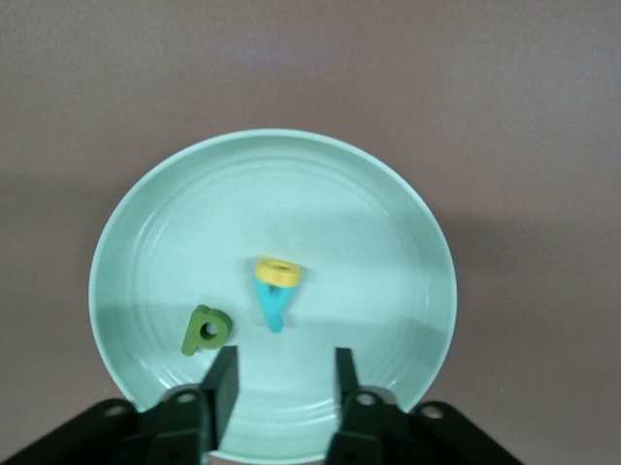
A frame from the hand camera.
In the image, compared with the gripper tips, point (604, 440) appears lower.
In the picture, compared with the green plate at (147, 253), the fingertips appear lower.
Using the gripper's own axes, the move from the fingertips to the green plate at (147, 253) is 8 cm to the left, 4 cm up and 5 cm forward.
